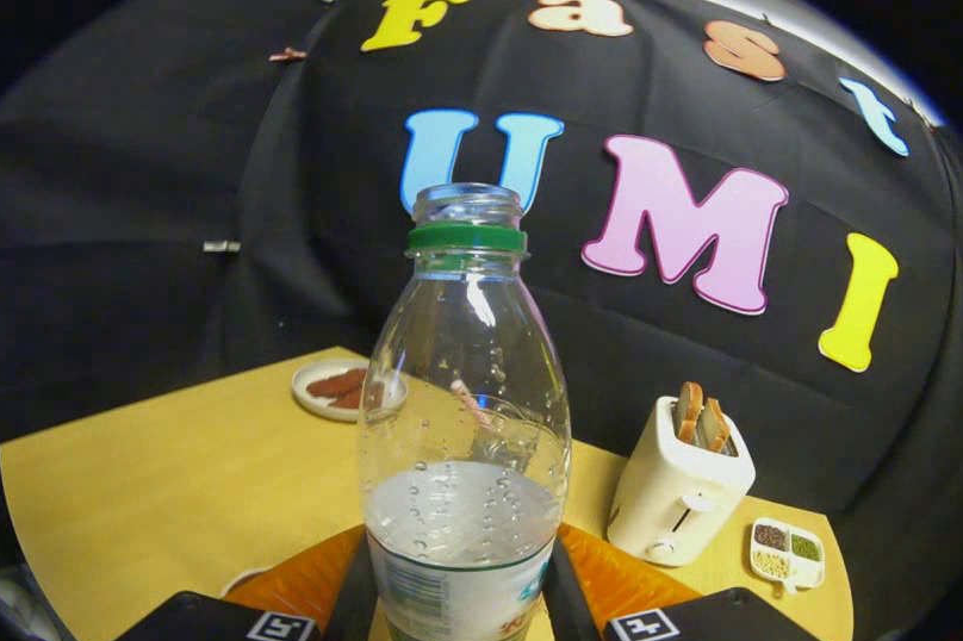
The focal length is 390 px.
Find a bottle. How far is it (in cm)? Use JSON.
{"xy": [467, 410], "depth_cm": 8.9}
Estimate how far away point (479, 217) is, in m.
0.091
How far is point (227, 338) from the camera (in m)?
0.974
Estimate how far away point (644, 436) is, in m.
0.454
